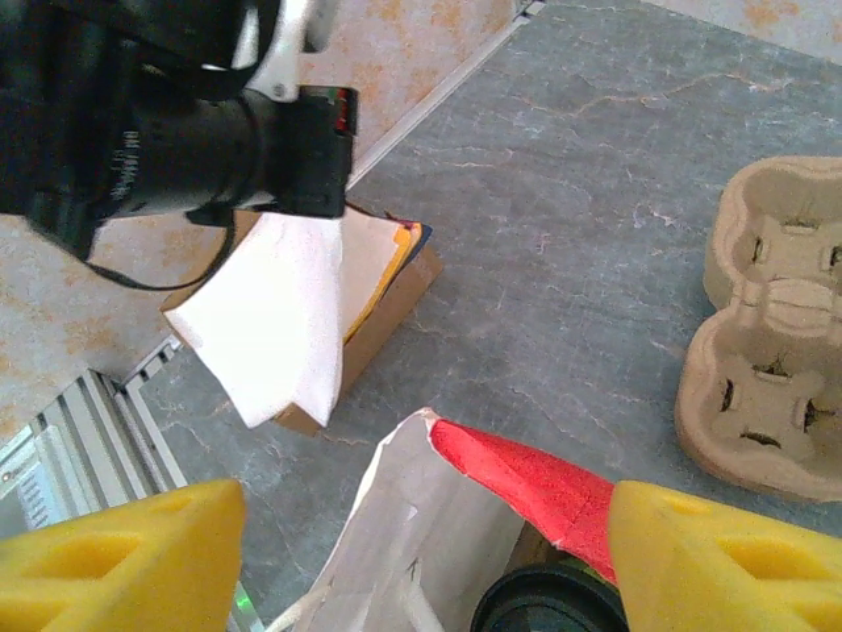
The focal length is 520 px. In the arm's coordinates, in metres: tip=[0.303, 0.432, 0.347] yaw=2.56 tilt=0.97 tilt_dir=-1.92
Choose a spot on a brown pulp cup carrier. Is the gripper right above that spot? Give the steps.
Brown pulp cup carrier: pixel (758, 407)
Where the gripper would land: (570, 560)
Error right in the image ≈ 0.133 m
Error up in the image ≈ 0.087 m
Image right, in the arm's axes = (cos(yaw), sin(yaw)) = (cos(2.56), sin(2.56)) = (-0.836, 0.549)
Image up, in the arm's axes = (-sin(yaw), cos(yaw)) = (-0.549, -0.836)
Move = error right × image right + error up × image up = 0.133 × (-0.836, 0.549) + 0.087 × (-0.549, -0.836) = (-0.159, 0.000) m
Goal = tip + move = (0.303, 0.432) + (-0.159, 0.000) = (0.144, 0.432) m
Length of the move = √((-0.159)² + 0.000²) = 0.159 m
Lined up (within 0.02 m)? 0.159 ≥ 0.02, so no
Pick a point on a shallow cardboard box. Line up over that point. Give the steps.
Shallow cardboard box: pixel (416, 277)
Where the gripper would land: (570, 560)
Error right in the image ≈ -0.106 m
Error up in the image ≈ 0.234 m
Image right, in the arm's axes = (cos(yaw), sin(yaw)) = (cos(2.56), sin(2.56)) = (-0.836, 0.549)
Image up, in the arm's axes = (-sin(yaw), cos(yaw)) = (-0.549, -0.836)
Move = error right × image right + error up × image up = -0.106 × (-0.836, 0.549) + 0.234 × (-0.549, -0.836) = (-0.040, -0.254) m
Goal = tip + move = (0.303, 0.432) + (-0.040, -0.254) = (0.263, 0.178) m
Length of the move = √((-0.040)² + (-0.254)²) = 0.257 m
Already lined up (within 0.02 m)? 0.257 ≥ 0.02, so no
